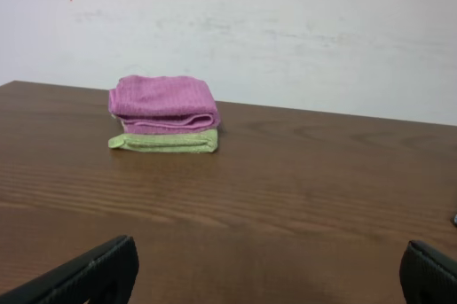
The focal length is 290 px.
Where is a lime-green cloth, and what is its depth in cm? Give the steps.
Pixel: (195, 142)
Endpoints: (108, 146), (216, 140)
Apparent size = sqrt((216 - 108)^2 + (146 - 140)^2) = 108 px
Actual size ≈ 15.8 cm
Depth = focal length * actual size / apparent size = 290 * 15.8 / 108 = 42.4 cm
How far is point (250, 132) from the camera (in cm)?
51.9
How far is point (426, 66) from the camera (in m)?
0.594
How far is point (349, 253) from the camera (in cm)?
31.0
